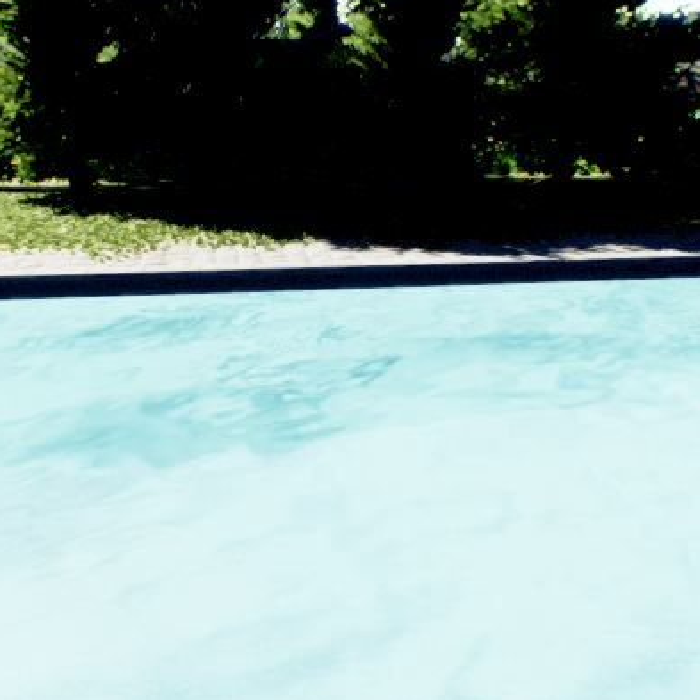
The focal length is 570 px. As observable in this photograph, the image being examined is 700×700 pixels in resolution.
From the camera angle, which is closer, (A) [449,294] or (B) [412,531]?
(B) [412,531]

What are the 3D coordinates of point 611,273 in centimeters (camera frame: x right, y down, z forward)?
(421, -133, 991)

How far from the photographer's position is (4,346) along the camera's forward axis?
813 cm

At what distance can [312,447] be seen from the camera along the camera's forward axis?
8860 mm

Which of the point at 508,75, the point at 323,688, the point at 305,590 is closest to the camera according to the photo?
the point at 323,688

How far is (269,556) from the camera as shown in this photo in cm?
689

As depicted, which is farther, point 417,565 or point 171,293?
point 171,293

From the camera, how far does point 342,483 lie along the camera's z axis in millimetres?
8112

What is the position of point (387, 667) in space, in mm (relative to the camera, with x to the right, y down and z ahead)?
(281, 2817, 5746)

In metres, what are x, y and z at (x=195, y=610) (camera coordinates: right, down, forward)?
(-1.65, 2.65, 6.19)

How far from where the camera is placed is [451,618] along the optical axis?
20.5ft

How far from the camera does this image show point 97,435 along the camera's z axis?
9.05 meters

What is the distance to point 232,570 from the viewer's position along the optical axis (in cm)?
667

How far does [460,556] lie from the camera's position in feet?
22.9

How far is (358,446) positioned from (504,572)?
2.76m

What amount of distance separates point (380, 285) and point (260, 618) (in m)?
4.95

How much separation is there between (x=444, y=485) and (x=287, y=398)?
283 cm

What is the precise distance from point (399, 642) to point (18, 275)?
6.72m

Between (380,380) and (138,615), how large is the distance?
507 cm

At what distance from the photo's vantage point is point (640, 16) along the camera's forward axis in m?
18.4

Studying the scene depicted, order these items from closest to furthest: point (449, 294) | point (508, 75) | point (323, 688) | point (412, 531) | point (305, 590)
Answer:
1. point (323, 688)
2. point (305, 590)
3. point (412, 531)
4. point (449, 294)
5. point (508, 75)

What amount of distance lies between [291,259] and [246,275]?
973mm

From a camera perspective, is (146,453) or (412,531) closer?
(412,531)
